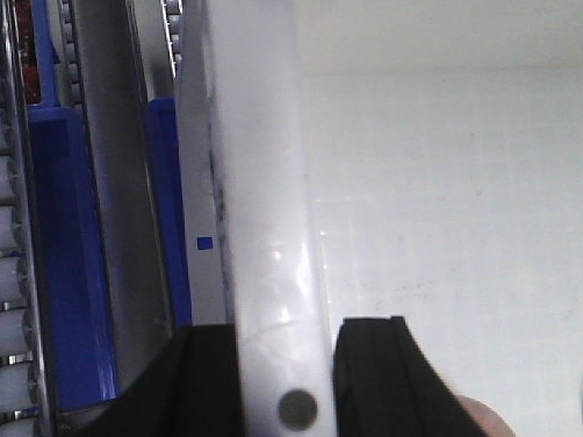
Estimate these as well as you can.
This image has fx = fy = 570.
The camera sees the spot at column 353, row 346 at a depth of 9 cm.
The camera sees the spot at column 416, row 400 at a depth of 8 cm.
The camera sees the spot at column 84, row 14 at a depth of 42 cm.
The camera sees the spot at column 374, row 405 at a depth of 8 cm.
